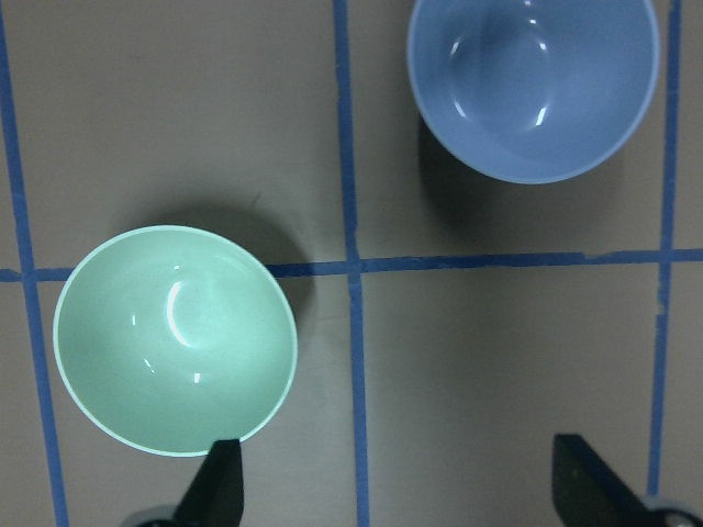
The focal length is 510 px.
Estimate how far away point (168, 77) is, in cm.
35.9
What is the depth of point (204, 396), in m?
0.370
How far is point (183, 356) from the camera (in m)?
0.383
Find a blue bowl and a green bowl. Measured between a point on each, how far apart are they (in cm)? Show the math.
Blue bowl: at (533, 88), depth ≈ 36.0 cm
Green bowl: at (177, 345), depth ≈ 38.3 cm
Gap in the image plane ≈ 31.9 cm
Depth gap = 38.3 - 36.0 = 2.3 cm
Distance = sqrt(gap in the image plane^2 + depth gap^2) = sqrt(31.9^2 + 2.3^2) = 32.0 cm
